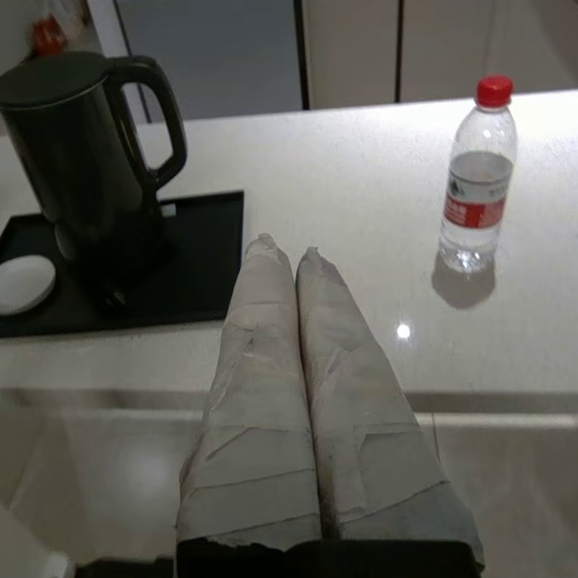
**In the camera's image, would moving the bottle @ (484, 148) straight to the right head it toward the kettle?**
No.

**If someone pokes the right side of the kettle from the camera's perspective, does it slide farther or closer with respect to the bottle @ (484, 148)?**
Farther.

